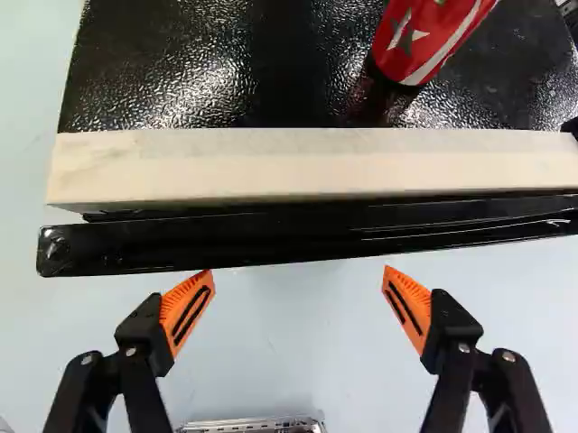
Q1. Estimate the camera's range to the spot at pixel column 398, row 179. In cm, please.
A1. 15.5

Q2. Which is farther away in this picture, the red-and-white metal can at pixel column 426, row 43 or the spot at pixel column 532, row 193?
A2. spot at pixel column 532, row 193

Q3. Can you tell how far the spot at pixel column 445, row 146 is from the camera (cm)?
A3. 16.3

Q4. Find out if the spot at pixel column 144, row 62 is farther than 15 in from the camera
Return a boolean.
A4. False

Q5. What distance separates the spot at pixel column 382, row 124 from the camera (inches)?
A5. 6.4

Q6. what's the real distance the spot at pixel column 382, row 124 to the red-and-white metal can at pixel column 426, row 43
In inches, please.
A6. 2.0

